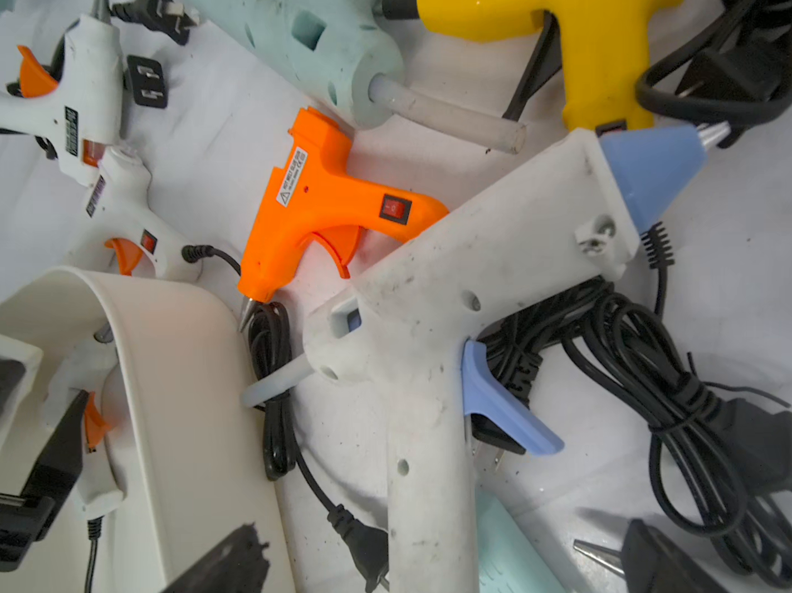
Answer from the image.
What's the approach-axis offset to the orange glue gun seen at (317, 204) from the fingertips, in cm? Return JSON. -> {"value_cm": 13.4}
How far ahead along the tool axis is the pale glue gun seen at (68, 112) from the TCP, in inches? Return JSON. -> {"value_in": 9.0}
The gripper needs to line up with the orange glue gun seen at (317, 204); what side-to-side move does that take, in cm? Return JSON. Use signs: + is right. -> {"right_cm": -6.9}
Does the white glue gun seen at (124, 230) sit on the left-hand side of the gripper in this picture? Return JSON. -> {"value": true}
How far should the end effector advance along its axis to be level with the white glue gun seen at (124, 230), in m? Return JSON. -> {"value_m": 0.196}
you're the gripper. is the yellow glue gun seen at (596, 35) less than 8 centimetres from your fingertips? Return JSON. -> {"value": false}
